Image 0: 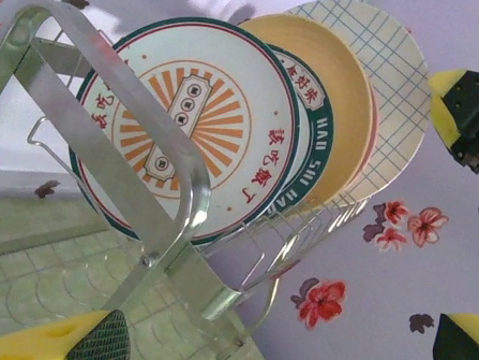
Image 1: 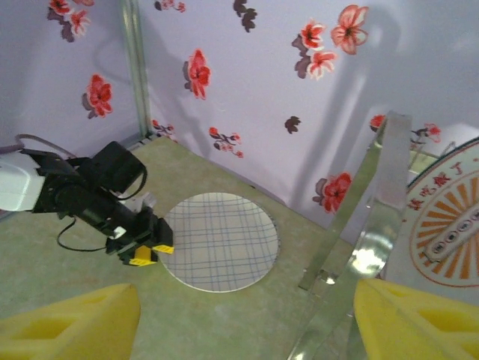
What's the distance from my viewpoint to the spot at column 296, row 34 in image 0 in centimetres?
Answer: 39.6
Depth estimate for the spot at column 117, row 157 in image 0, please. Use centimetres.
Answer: 29.0
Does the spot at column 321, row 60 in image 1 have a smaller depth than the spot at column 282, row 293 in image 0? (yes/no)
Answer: yes
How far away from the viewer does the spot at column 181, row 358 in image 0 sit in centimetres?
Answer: 66.6
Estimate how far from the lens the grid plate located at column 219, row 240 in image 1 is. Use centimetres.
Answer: 62.3
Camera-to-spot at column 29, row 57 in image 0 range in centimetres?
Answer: 32.0
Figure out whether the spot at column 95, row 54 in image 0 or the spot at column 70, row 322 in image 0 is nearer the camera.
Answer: spot at column 70, row 322 in image 0
